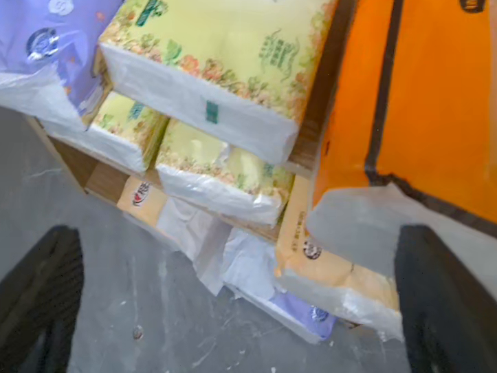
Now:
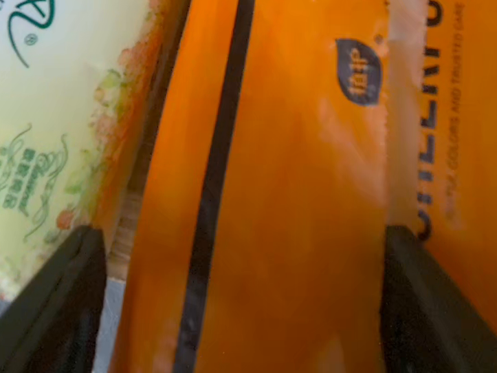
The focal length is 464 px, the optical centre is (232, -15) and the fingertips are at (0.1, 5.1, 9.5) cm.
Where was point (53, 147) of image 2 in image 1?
[292, 42]
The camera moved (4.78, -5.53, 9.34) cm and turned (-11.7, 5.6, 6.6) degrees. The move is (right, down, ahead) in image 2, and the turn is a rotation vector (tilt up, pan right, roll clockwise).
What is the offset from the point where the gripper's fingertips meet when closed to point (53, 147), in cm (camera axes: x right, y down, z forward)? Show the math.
Match in image 1: (292, 42)
Lens distortion: small
Without the rotation = (292, 42) rotated by (11.7, -5.6, -6.6) degrees = (247, -58)
Disparity in y = -58 − 147 = -205 px
Pixels from centre = -58 − (-15) = -43 px
Depth = (focal length × move down − pixels from centre × move ahead) ÷ disparity = (464 × (-5.53) − (-43) × 9.34) ÷ (-205) = (-2565.92 − (-401.62)) ÷ (-205) = -2164.3 ÷ (-205) = 10.6 cm
Right of the camera ≈ -4.1 cm
Down from the camera ≈ 3.5 cm
From the fingertips = (right, down, depth) − fingertips = (-4.1, 3.5, 10.6) − (0.1, 5.1, 9.5) = (-4.2, -1.6, 1.1) cm
Would the fingertips close on that exact spot? no
